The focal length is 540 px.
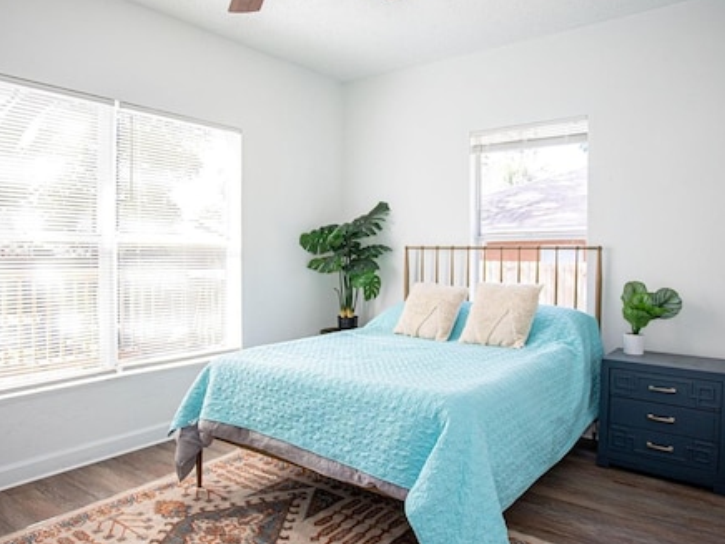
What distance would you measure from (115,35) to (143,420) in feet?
7.80

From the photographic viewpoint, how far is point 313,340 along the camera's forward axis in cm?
343

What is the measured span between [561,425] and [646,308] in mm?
927

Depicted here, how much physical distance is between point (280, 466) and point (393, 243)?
2200 millimetres

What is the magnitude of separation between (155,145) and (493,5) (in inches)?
90.2

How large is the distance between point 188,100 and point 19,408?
2.16 metres

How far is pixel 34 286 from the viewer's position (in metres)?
2.96

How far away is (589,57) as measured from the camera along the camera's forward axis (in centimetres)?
368

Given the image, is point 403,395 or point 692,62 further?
point 692,62

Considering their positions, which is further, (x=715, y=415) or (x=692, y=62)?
(x=692, y=62)

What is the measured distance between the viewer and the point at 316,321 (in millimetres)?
4802

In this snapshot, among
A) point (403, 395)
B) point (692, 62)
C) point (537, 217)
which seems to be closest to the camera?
point (403, 395)

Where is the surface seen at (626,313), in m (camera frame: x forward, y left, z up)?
(3.25, -1.56, -0.25)

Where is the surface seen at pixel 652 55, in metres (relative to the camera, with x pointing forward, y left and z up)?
(3.45, -1.80, 1.34)

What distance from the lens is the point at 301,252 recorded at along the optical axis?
4602 mm

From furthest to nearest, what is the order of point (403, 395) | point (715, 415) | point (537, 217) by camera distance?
point (537, 217)
point (715, 415)
point (403, 395)

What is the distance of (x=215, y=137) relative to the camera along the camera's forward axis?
3.92m

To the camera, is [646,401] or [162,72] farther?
[162,72]

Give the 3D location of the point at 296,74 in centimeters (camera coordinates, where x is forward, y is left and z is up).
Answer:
(451, 54, 163)

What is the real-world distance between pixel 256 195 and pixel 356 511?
8.25 ft

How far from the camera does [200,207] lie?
3814 mm

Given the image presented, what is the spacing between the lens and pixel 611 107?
11.8ft

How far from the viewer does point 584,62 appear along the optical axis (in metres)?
3.69
